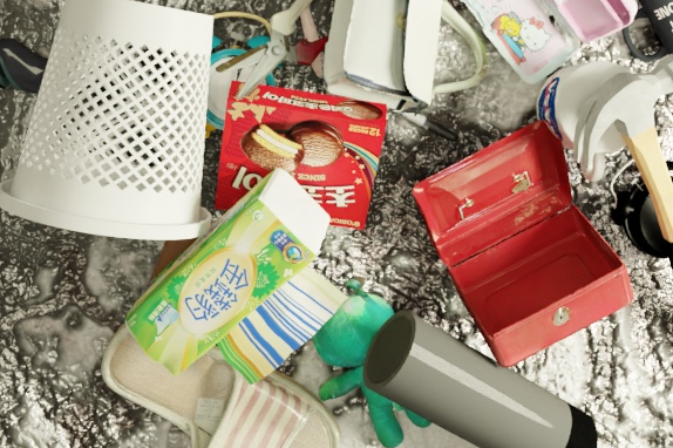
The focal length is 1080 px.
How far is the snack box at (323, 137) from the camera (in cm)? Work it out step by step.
Edges: (220, 144), (378, 166)
Physical span ~ 15.8 cm
Apparent span = sqrt((378 - 220)**2 + (166 - 144)**2) = 160 px
Distance from the camera = focal length * physical span / apparent span = 1080 * 15.8 / 160 = 106.7 cm
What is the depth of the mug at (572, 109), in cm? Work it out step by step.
Edges: (617, 64), (566, 149)
Physical span ~ 10.2 cm
Apparent span = sqrt((617 - 566)**2 + (149 - 64)**2) = 99 px
Distance from the camera = focal length * physical span / apparent span = 1080 * 10.2 / 99 = 111.3 cm
